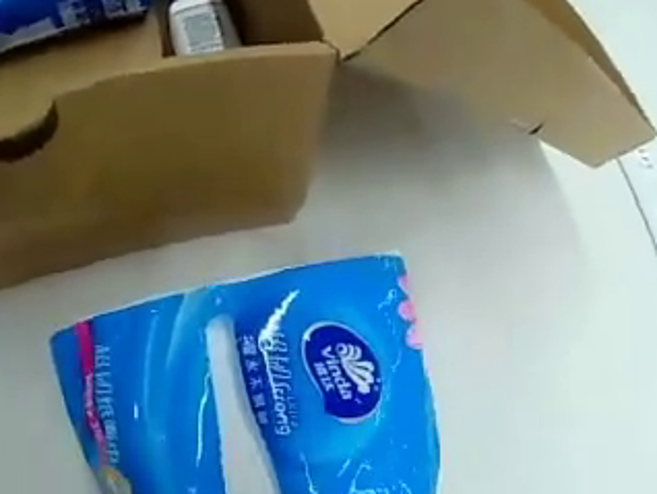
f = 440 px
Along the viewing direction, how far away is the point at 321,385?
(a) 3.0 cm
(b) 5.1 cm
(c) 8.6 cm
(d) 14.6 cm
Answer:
(c) 8.6 cm
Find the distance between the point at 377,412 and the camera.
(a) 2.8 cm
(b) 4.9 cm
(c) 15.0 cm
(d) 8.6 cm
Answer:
(d) 8.6 cm
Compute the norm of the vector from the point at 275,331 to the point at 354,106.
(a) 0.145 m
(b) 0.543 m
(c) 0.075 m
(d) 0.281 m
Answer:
(a) 0.145 m
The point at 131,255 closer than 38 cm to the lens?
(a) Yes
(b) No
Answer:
(a) Yes
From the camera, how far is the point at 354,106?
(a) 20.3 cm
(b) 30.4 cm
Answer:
(a) 20.3 cm
